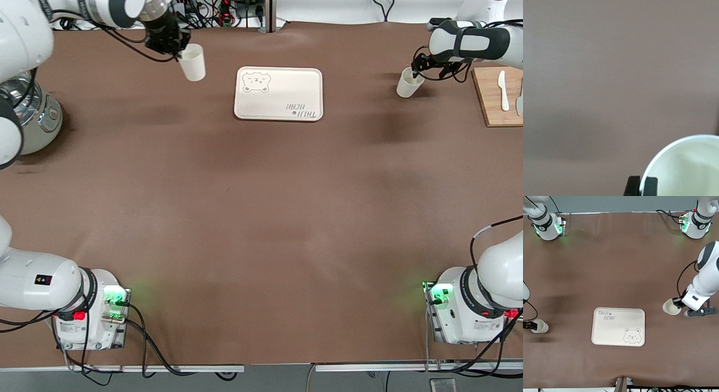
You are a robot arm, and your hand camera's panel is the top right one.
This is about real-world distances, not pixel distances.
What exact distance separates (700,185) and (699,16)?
0.273 m

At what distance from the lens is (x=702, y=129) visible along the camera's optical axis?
0.392m

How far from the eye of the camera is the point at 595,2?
1.266 feet

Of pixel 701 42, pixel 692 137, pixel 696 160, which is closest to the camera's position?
pixel 692 137

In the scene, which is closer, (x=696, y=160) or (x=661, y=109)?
(x=696, y=160)

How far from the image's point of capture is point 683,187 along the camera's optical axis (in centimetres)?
20.9

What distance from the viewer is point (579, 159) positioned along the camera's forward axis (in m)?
0.402

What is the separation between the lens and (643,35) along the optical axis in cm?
38.6

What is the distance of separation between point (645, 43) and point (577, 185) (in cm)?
24.4

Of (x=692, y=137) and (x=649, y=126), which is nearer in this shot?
(x=692, y=137)

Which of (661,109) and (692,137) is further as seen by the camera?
(661,109)

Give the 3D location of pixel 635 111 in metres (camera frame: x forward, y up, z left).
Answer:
(0.394, -0.021, -0.023)

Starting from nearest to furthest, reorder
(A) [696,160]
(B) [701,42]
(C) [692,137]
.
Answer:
(C) [692,137]
(A) [696,160]
(B) [701,42]

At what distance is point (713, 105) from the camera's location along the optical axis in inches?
15.31

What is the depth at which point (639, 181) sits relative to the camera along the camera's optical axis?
15.5 cm

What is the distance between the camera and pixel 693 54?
0.385 m

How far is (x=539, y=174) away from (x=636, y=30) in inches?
10.49

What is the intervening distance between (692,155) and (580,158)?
235mm

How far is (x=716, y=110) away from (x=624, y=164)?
0.560 feet

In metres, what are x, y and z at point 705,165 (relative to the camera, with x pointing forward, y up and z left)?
(0.201, -0.057, -0.070)

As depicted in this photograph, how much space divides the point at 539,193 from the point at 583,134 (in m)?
0.115

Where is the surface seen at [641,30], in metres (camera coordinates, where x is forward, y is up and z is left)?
(0.386, 0.102, -0.032)

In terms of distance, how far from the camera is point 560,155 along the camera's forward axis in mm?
403
